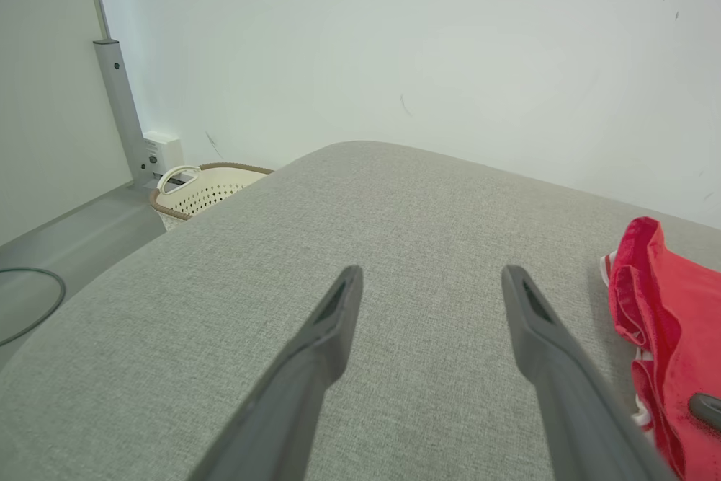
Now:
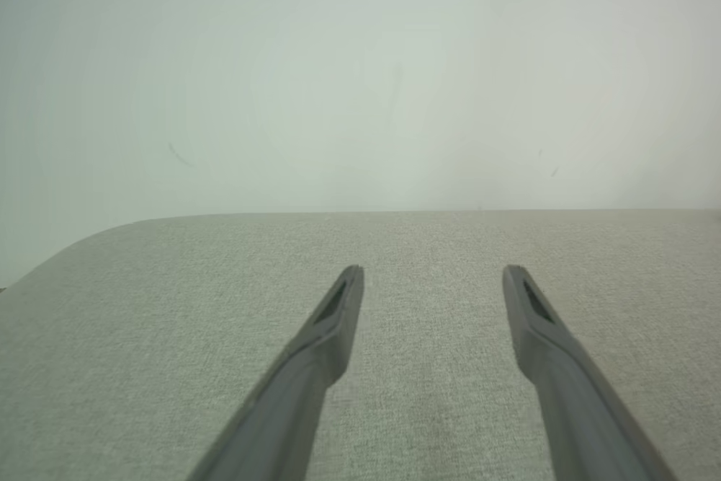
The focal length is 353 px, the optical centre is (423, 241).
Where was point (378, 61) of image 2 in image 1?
[583, 57]
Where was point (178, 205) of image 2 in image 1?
[388, 138]
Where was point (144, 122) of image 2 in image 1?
[388, 69]
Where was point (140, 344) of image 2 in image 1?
[409, 204]
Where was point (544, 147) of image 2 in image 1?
[711, 166]
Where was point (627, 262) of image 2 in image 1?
out of view
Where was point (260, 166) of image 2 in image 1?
[457, 122]
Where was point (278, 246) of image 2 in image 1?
[482, 177]
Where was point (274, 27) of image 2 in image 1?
[508, 15]
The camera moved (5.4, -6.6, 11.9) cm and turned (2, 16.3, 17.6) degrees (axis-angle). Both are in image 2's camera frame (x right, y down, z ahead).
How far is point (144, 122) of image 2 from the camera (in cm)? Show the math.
In image 1: (388, 69)
Lens distortion: too large to triangulate
Depth ≈ 45.5 cm
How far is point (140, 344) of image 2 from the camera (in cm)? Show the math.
In image 1: (409, 204)
Lens distortion: too large to triangulate
Depth ≈ 20.6 cm
